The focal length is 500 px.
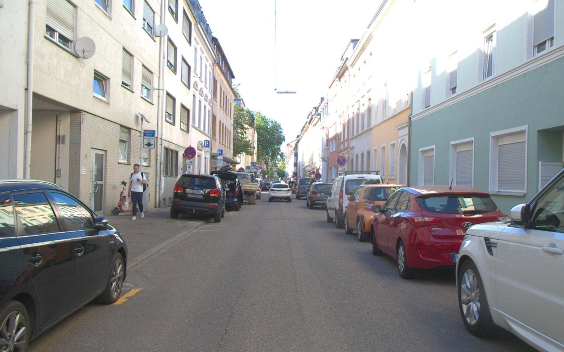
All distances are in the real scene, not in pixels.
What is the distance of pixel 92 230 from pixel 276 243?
23.5 feet

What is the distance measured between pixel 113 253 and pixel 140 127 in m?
16.1

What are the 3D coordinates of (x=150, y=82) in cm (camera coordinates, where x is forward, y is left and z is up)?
(2330, 608, 412)

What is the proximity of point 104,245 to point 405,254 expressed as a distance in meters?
4.81

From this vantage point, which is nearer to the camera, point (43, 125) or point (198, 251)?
point (198, 251)

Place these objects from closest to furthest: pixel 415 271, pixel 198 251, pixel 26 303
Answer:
pixel 26 303
pixel 415 271
pixel 198 251

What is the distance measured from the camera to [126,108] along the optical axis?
19.4m

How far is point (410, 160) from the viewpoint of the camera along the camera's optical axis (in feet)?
75.6

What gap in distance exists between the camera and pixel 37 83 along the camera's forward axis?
12162mm

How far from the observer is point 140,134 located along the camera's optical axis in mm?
21320

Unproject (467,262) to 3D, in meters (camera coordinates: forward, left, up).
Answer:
(5.49, -2.04, -0.91)

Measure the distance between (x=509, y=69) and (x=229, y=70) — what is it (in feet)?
155

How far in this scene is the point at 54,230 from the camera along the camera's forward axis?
4.49 m

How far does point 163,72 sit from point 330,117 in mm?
33617

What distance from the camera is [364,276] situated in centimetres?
828

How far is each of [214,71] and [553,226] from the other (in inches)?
1724

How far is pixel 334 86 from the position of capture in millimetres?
53848

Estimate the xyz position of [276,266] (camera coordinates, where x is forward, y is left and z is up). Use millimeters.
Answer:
(8980, 100, -1538)

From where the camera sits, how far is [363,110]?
36.3 metres

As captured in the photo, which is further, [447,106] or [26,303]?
[447,106]

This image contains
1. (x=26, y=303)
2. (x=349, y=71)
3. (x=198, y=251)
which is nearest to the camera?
(x=26, y=303)

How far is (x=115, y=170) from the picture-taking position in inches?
724

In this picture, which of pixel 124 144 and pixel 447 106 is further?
pixel 124 144
